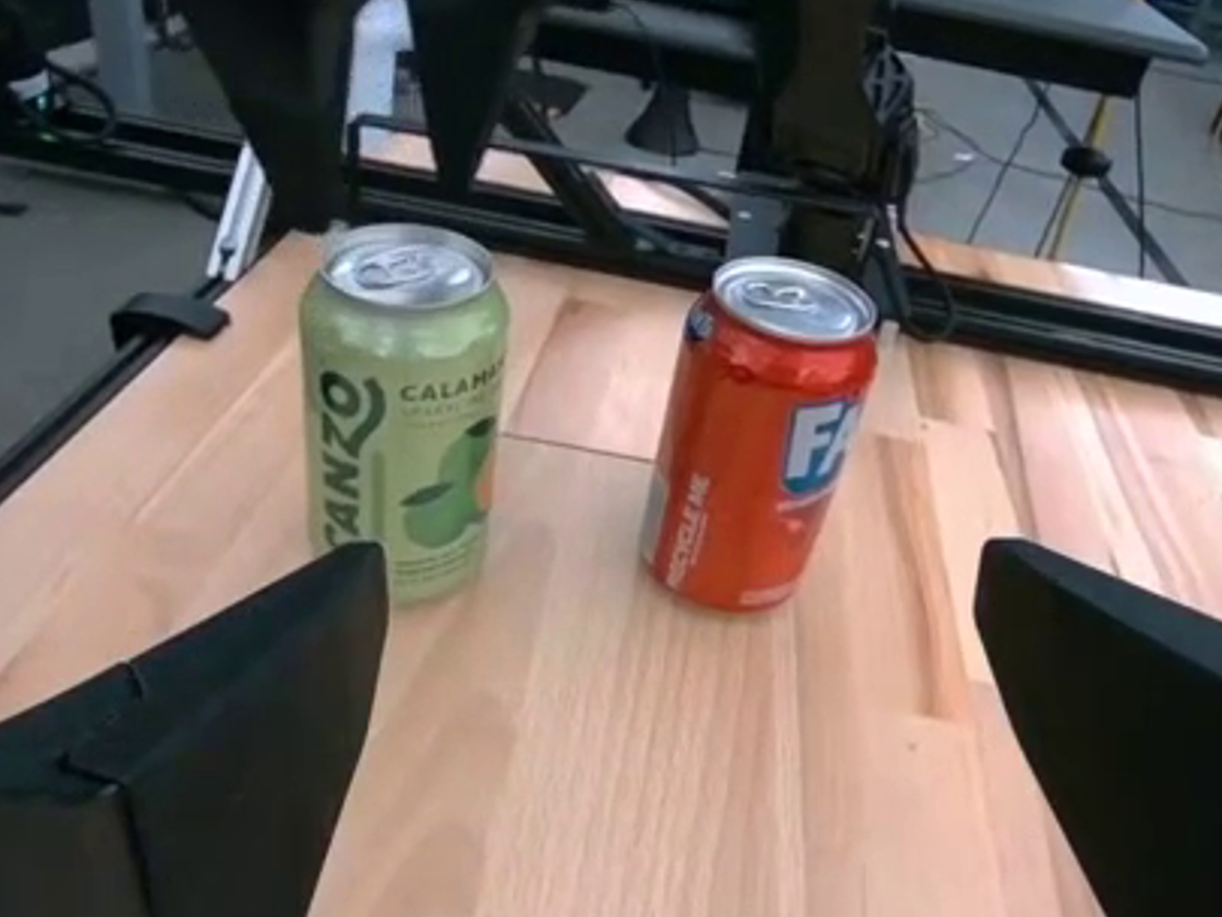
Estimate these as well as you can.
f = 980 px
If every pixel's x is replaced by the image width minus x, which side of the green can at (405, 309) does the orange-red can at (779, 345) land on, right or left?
left
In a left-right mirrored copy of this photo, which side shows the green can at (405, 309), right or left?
right
